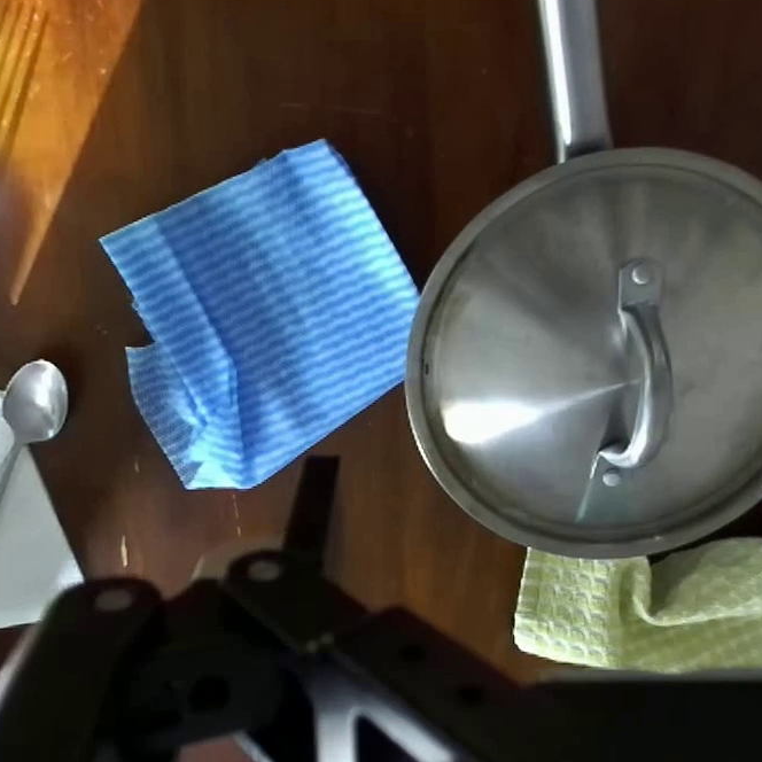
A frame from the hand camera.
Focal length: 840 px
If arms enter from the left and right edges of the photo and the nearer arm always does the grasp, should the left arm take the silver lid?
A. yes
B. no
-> B
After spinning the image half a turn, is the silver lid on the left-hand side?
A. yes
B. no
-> A
